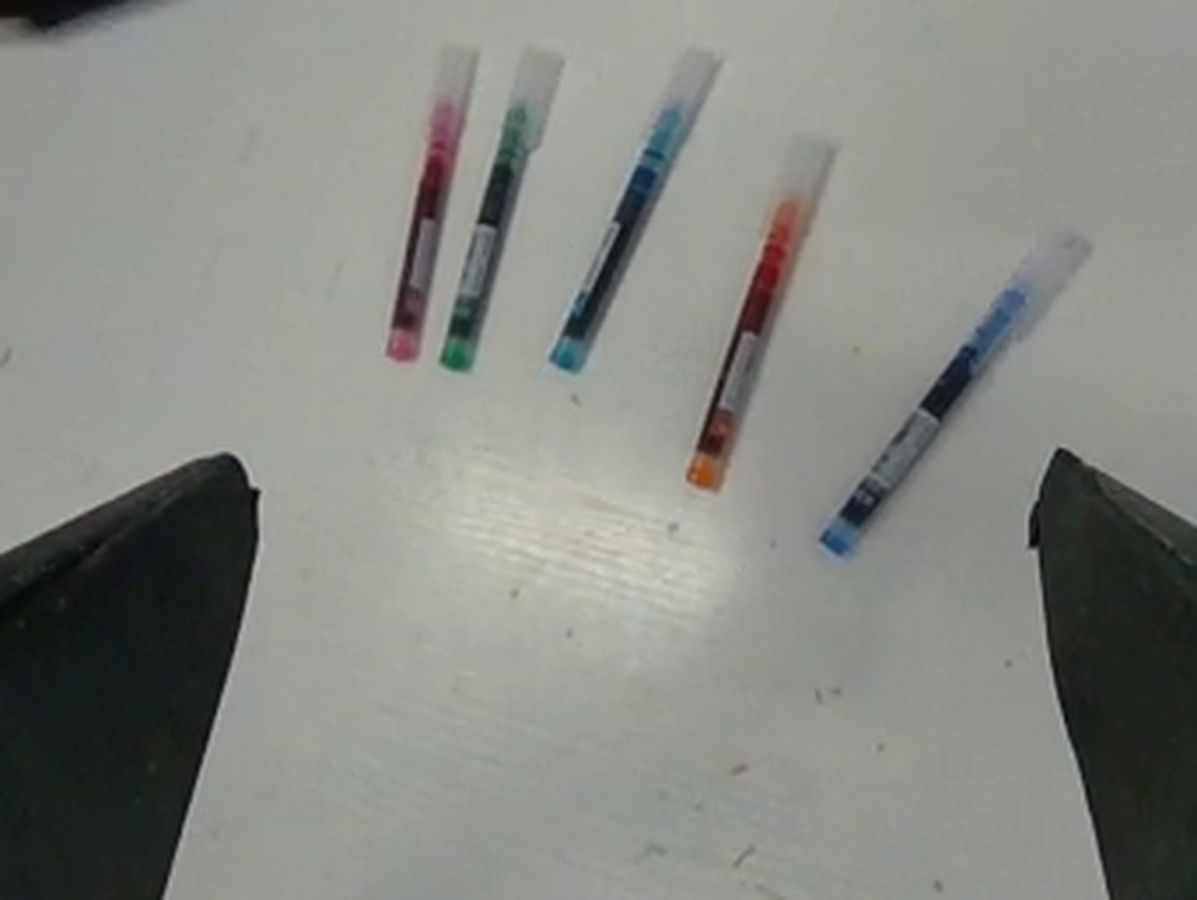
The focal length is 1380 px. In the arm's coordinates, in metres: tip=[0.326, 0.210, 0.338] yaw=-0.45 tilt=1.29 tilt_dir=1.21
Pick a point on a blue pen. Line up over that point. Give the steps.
Blue pen: pixel (1044, 271)
Spot straight below the gripper: (984, 765)
Error right in the picture ≈ 0.035 m
Error up in the picture ≈ 0.167 m
Picture right, in the arm's axes = (cos(yaw), sin(yaw)) = (cos(-0.45), sin(-0.45)) = (0.900, -0.435)
Picture up, in the arm's axes = (-sin(yaw), cos(yaw)) = (0.435, 0.900)
Move = error right × picture right + error up × picture up = 0.035 × (0.900, -0.435) + 0.167 × (0.435, 0.900) = (0.104, 0.135) m
New position = tip + move = (0.326, 0.210) + (0.104, 0.135) = (0.430, 0.345) m
Distance to move = √(0.104² + 0.135²) = 0.170 m
Lined up already (within 0.02 m)? 0.170 ≥ 0.02, so no
